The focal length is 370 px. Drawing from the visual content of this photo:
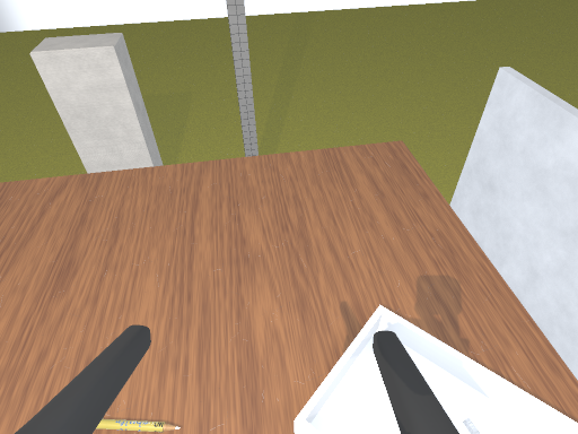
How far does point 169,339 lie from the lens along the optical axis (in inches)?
17.69

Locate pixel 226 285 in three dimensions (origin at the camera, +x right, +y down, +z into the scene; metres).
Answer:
(-0.087, 0.095, 0.508)

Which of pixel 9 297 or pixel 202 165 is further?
pixel 202 165

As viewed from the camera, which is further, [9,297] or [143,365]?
[9,297]

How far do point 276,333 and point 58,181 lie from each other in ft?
1.74

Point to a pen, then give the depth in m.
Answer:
[136,425], 0.371 m

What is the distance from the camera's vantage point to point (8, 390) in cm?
40.9

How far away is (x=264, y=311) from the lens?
18.73 inches

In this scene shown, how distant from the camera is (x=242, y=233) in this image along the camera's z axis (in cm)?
58.2

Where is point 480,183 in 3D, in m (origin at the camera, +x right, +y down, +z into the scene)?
(0.423, -0.074, 0.811)

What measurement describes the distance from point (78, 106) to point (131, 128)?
18.8cm

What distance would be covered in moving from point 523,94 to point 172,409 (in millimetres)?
741

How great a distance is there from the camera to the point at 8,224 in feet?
2.00

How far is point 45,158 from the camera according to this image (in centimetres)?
203.8

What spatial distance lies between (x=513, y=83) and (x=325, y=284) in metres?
0.53

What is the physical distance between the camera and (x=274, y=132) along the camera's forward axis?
7.182 ft

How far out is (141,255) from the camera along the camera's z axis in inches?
21.71

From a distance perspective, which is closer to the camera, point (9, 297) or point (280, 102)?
point (9, 297)
